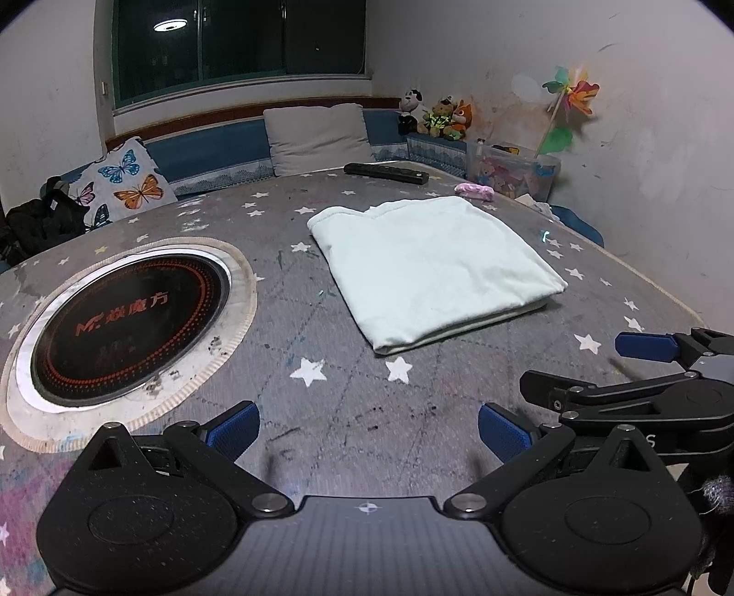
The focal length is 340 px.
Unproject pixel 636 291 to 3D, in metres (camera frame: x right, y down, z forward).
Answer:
(0.322, -0.036, 0.319)

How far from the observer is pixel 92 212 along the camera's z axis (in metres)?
1.089

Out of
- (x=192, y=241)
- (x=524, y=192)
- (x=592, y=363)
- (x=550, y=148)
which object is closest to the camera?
(x=592, y=363)

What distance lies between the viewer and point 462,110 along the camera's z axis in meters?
1.709

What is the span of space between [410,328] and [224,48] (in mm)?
2805

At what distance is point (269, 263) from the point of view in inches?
13.17

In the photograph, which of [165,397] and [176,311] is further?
[176,311]

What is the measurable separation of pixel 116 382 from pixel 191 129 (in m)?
2.021

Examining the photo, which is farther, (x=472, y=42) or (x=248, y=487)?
(x=472, y=42)

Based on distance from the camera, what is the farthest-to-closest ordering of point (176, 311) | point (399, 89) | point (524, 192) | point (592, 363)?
point (399, 89)
point (524, 192)
point (176, 311)
point (592, 363)

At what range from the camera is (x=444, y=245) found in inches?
12.23

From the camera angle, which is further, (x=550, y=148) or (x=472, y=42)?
(x=472, y=42)

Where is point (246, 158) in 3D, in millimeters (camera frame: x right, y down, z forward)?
(-689, -912, 1661)

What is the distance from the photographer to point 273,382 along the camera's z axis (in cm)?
21.4

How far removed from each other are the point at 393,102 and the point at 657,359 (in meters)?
2.579

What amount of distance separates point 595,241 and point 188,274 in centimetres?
151.5

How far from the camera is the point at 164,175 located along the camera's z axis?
144.9 cm

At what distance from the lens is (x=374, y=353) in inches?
9.33

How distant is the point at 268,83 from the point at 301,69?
1.232 feet

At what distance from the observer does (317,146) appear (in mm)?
1679

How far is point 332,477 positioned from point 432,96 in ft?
7.809

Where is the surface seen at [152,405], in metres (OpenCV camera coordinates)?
(-0.147, 0.057, 0.192)

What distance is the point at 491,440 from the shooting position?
0.413 feet
